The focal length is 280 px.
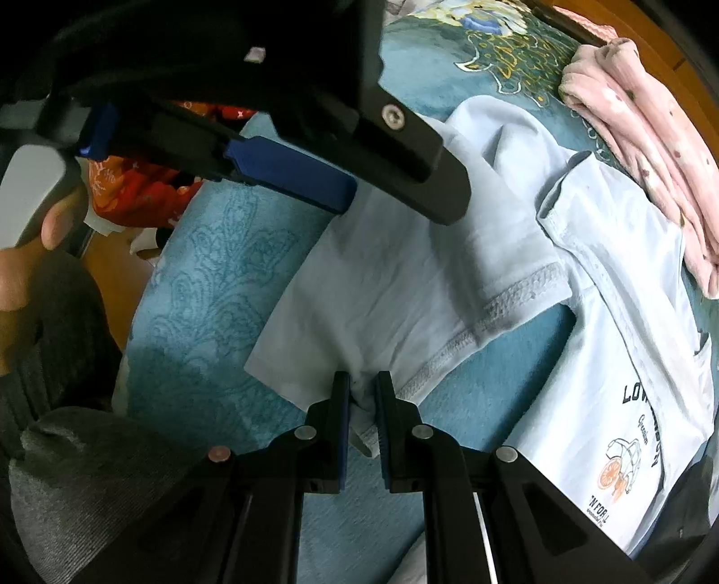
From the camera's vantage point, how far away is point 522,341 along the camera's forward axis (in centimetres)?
11.6

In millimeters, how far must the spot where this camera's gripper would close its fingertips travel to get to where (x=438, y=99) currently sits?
179

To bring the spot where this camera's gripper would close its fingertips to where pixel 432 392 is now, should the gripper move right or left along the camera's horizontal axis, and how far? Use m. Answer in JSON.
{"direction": "right", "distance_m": 0.032}

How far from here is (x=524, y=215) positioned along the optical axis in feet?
0.27

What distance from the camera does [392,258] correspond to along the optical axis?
10.6 centimetres

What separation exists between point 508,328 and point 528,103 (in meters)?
0.19

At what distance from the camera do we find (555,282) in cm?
7.7

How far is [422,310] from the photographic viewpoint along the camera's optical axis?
102 mm

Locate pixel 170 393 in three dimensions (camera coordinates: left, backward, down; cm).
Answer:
(9.4, -11.4, 4.3)

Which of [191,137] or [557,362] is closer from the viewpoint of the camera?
[191,137]

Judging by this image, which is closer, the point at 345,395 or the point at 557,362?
the point at 345,395

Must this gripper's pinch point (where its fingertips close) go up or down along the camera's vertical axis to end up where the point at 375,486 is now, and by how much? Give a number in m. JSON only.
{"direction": "down", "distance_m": 0.043}

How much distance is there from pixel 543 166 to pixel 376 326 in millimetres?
122

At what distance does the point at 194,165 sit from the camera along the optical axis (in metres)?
0.07

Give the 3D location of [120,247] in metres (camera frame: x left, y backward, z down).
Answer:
(0.499, -0.420, -0.132)

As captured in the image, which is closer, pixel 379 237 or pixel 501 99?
pixel 379 237

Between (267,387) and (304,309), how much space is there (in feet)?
0.13

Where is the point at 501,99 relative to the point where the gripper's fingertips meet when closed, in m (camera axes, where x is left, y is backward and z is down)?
(-0.104, -0.007, -0.189)

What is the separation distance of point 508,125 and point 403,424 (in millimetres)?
155

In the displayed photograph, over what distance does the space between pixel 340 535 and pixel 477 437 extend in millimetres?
82

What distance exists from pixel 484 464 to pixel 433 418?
48 mm

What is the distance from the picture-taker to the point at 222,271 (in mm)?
123

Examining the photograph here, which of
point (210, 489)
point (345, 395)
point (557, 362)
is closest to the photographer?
point (210, 489)

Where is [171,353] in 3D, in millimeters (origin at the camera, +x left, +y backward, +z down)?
(94, -118, 22)

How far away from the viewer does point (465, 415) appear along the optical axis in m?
0.11

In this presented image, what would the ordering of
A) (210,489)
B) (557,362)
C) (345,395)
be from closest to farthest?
(210,489) → (345,395) → (557,362)

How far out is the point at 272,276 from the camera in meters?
0.12
